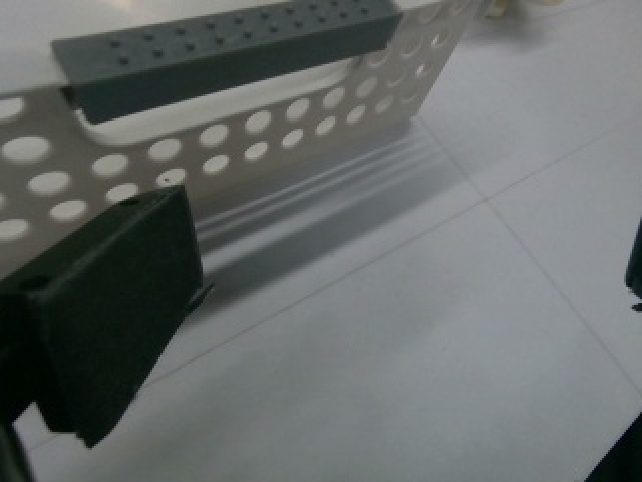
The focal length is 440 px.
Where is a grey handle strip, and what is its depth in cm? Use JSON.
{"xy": [227, 51], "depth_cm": 9.1}
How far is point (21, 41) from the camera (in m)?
0.173
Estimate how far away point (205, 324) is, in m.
0.143
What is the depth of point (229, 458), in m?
0.128
